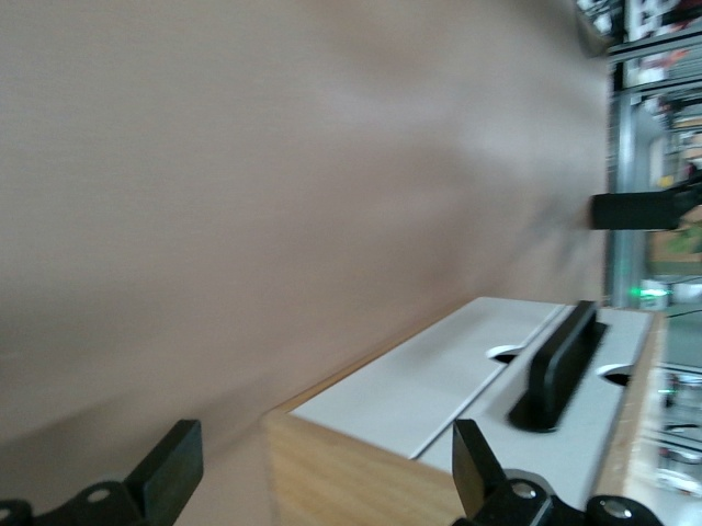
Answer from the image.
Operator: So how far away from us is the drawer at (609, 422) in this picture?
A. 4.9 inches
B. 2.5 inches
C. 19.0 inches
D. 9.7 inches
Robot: D
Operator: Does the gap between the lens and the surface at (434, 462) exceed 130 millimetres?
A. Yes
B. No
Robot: A
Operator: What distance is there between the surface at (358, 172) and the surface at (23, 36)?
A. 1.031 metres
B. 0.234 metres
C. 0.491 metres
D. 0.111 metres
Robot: B
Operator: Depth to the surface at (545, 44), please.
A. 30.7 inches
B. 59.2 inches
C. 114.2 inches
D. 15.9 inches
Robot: A
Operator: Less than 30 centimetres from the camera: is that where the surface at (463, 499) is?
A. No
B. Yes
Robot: B
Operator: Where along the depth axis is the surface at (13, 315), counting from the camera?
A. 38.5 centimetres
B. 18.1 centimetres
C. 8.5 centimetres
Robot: B
